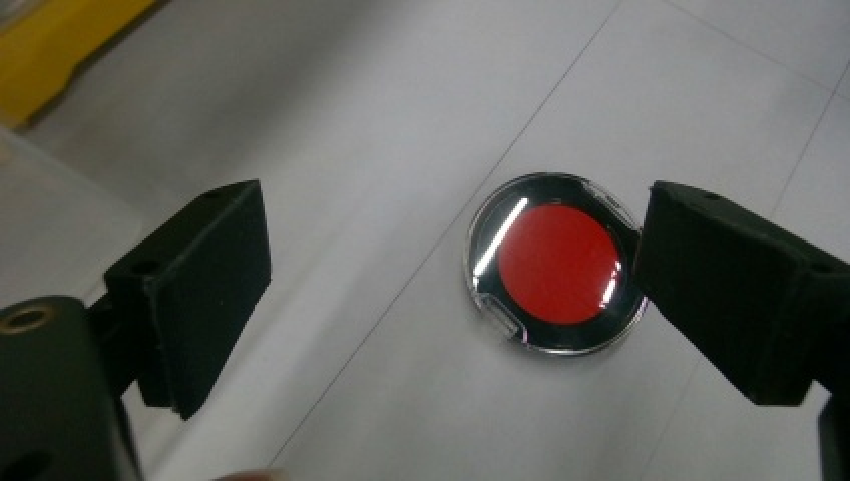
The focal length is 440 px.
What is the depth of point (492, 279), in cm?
14.1
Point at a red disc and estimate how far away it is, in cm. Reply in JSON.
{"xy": [558, 257], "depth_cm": 14.4}
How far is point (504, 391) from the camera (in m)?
0.14
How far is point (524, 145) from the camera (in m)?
0.17
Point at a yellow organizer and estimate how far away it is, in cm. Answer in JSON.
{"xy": [61, 29], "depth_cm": 14.7}
